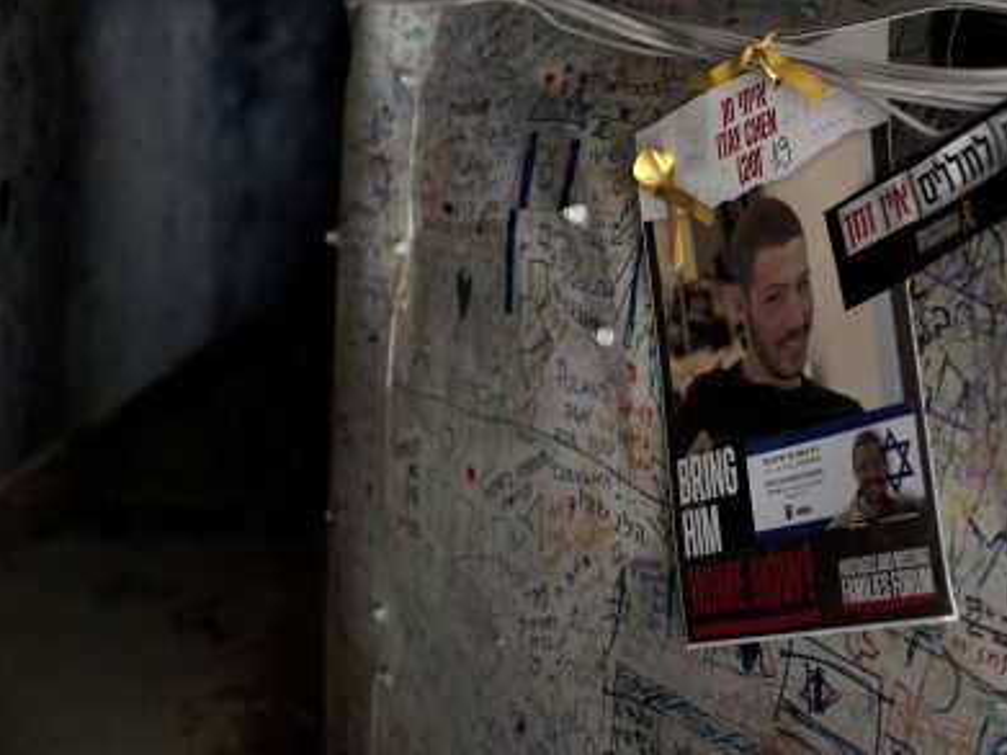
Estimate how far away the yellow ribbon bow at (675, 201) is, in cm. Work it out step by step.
Opposite edges: (638, 150), (695, 278)
True size ≈ 23.3 cm
Size in pixels = sqrt((695 - 638)^2 + (278 - 150)^2) = 140 px
Focal length ≈ 1620 px
Distance from the camera = focal length * true size / size in pixels = 1620 * 23.3 / 140 = 269.6 cm
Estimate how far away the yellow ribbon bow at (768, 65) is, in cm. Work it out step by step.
Opposite edges: (692, 78), (828, 86)
True size ≈ 20.2 cm
Size in pixels = sqrt((828 - 692)^2 + (86 - 78)^2) = 136 px
Distance from the camera = focal length * true size / size in pixels = 1620 * 20.2 / 136 = 240.6 cm
